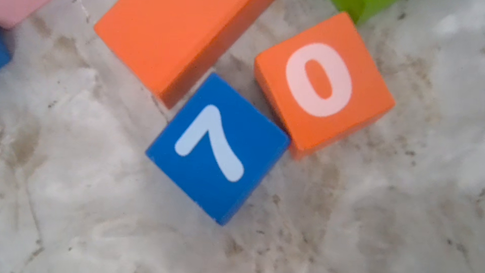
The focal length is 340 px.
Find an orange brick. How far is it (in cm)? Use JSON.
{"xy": [318, 76], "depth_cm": 9.4}
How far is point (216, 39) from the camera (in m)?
0.100
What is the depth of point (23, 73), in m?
0.116
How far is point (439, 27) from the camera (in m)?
0.109
